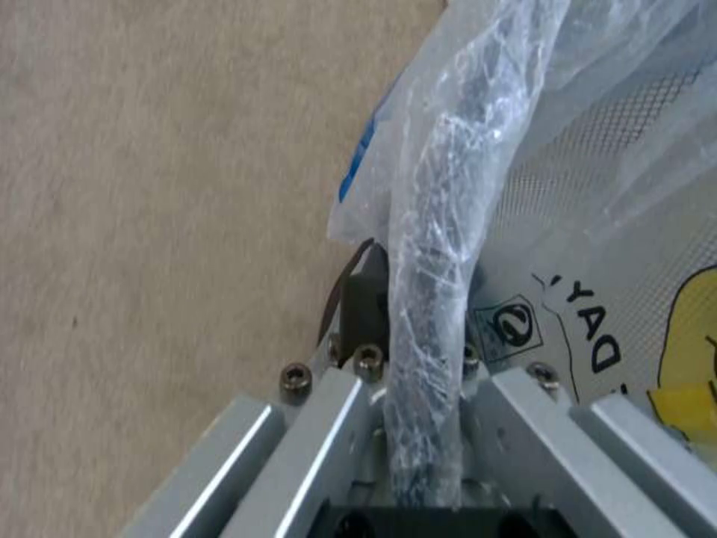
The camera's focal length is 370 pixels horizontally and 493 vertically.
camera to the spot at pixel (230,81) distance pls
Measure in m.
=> 0.429 m
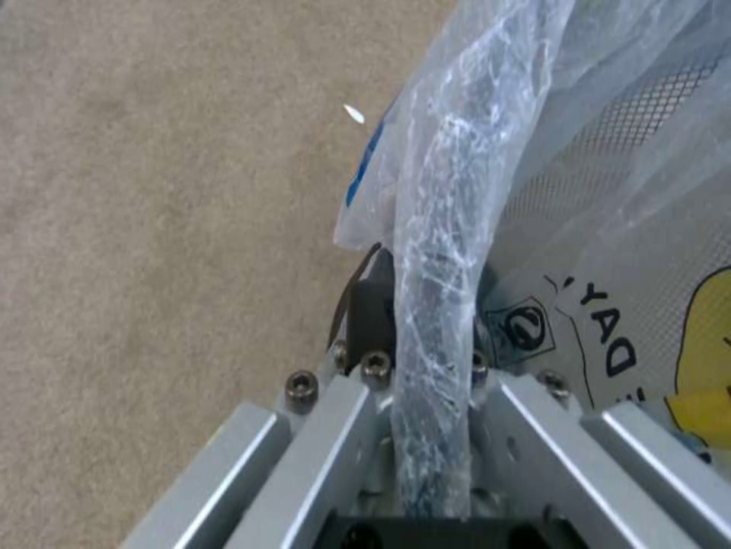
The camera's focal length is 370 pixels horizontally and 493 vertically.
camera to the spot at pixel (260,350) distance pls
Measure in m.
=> 0.392 m
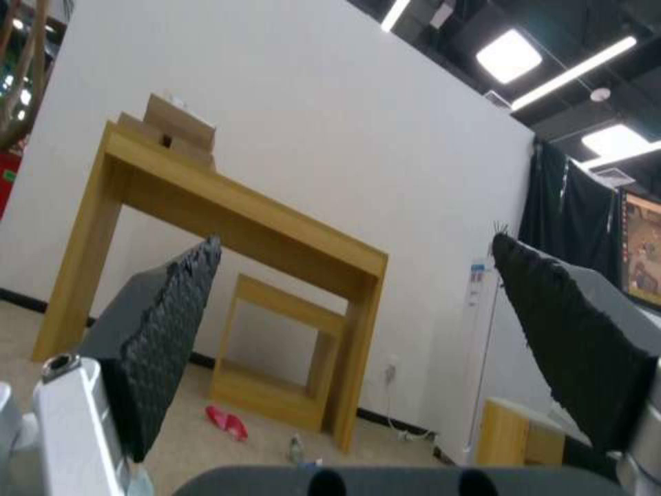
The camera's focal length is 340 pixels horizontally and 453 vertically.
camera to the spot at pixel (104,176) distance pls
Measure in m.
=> 1.412 m
